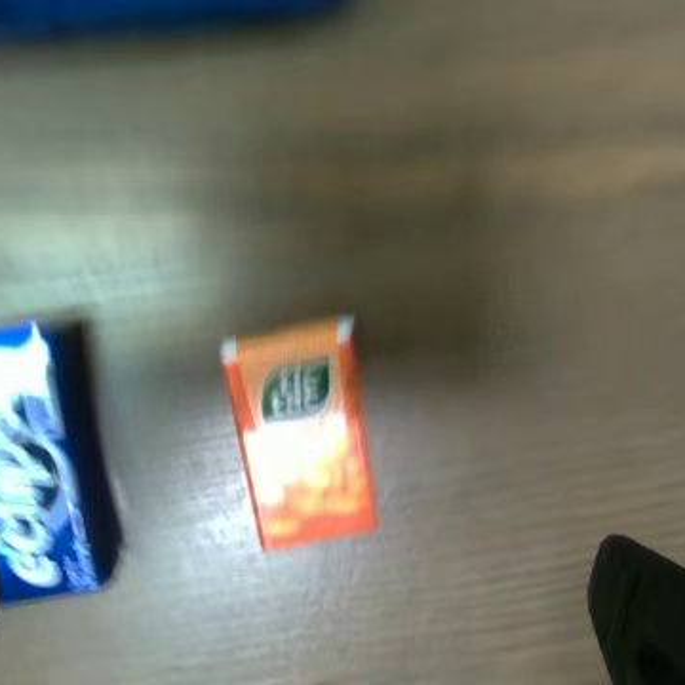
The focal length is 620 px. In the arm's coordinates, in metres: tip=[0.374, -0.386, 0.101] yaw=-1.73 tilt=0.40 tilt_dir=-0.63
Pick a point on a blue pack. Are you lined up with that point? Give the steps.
Blue pack: pixel (2, 377)
Spot straight below the gripper: (243, 432)
Error right in the image ≈ -0.069 m
Error up in the image ≈ 0.017 m
Image right, in the arm's axes = (cos(yaw), sin(yaw)) = (cos(-1.73), sin(-1.73)) = (-0.159, -0.987)
Image up, in the arm's axes = (-sin(yaw), cos(yaw)) = (0.987, -0.159)
Move = error right × image right + error up × image up = -0.069 × (-0.159, -0.987) + 0.017 × (0.987, -0.159) = (0.028, 0.065) m
Goal = tip + move = (0.374, -0.386) + (0.028, 0.065) = (0.402, -0.321) m
Length of the move = √(0.028² + 0.065²) = 0.071 m
Lined up (within 0.02 m)? 0.071 ≥ 0.02, so no
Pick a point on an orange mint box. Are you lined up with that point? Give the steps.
Orange mint box: pixel (290, 368)
Spot straight below the gripper: (243, 432)
Error right in the image ≈ 0.014 m
Error up in the image ≈ 0.019 m
Image right, in the arm's axes = (cos(yaw), sin(yaw)) = (cos(-1.73), sin(-1.73)) = (-0.159, -0.987)
Image up, in the arm's axes = (-sin(yaw), cos(yaw)) = (0.987, -0.159)
Move = error right × image right + error up × image up = 0.014 × (-0.159, -0.987) + 0.019 × (0.987, -0.159) = (0.017, -0.017) m
Goal = tip + move = (0.374, -0.386) + (0.017, -0.017) = (0.391, -0.403) m
Length of the move = √(0.017² + (-0.017)²) = 0.024 m
Lined up (within 0.02 m)? 0.024 ≥ 0.02, so no
